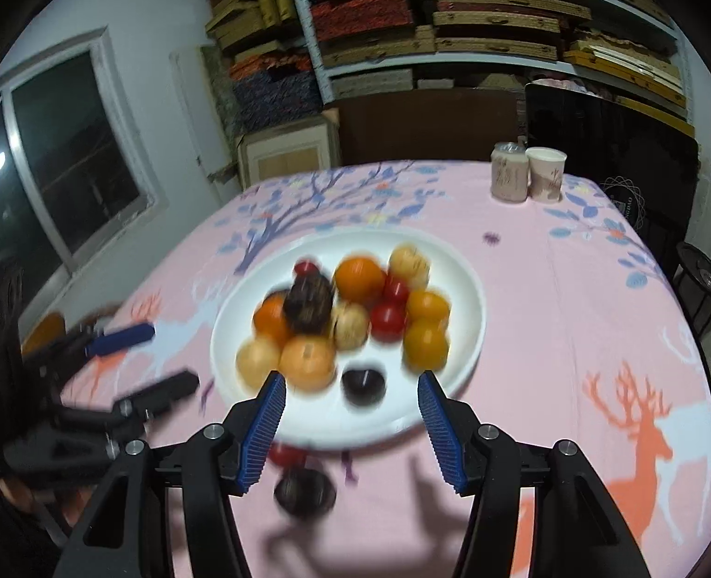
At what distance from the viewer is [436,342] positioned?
0.656 ft

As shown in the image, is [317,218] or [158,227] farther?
[158,227]

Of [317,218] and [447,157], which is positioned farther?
[447,157]

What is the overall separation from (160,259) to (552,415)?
1.577 m

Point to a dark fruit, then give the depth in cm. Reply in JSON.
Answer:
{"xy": [304, 491], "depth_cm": 15.0}

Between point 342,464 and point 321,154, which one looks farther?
point 321,154

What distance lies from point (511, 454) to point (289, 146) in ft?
5.071

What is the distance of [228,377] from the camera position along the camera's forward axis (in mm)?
222

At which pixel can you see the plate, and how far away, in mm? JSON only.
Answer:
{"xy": [471, 312], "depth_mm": 229}

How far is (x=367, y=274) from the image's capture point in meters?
0.240

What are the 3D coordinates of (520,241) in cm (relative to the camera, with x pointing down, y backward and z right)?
(-6.5, -32.9, 21.7)

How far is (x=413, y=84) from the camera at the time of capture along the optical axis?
1044 millimetres

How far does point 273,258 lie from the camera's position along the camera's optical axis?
336 mm

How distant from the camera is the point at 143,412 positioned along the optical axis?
0.103 meters

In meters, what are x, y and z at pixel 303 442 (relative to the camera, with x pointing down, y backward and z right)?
(0.099, -0.163, -0.034)

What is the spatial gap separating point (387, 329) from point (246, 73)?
1780mm

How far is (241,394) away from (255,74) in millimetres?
1752

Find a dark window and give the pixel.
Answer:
(68,173)

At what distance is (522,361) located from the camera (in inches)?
8.22

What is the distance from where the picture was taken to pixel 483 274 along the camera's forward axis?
0.299 m

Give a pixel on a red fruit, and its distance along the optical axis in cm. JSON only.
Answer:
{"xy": [286, 454], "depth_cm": 17.3}
